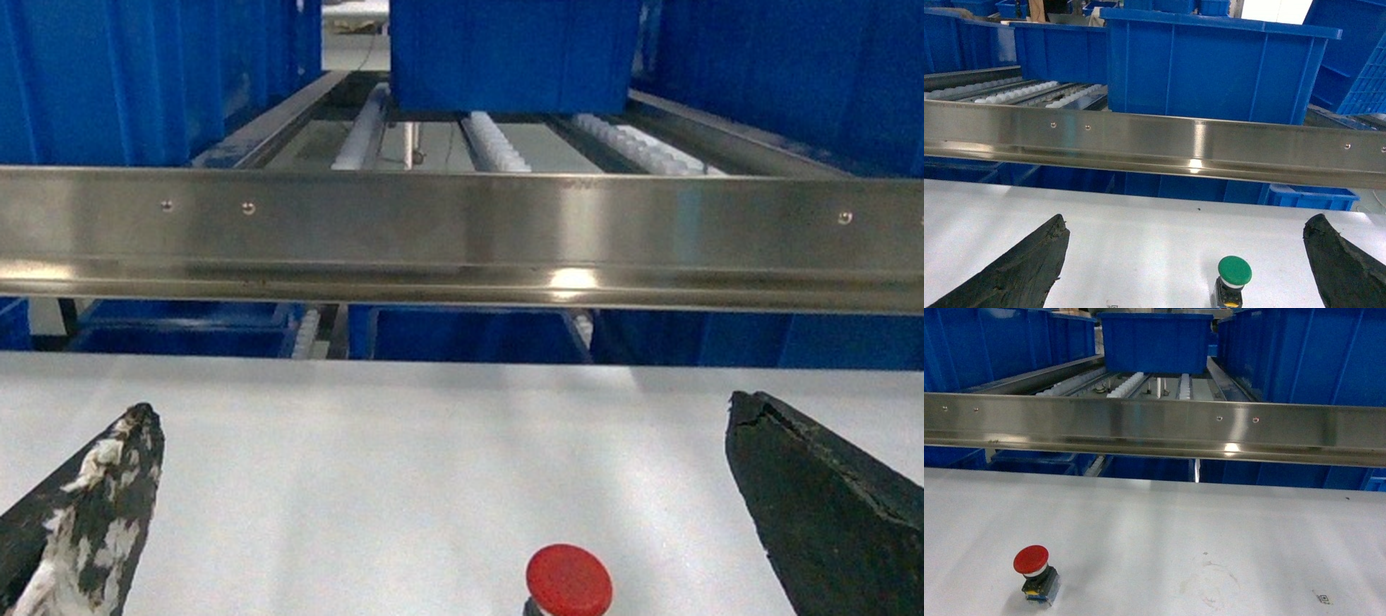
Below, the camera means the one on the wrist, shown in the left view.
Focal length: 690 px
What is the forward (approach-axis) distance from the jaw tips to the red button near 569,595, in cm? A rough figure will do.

11 centimeters

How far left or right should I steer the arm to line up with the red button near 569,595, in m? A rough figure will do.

0.07 meters right

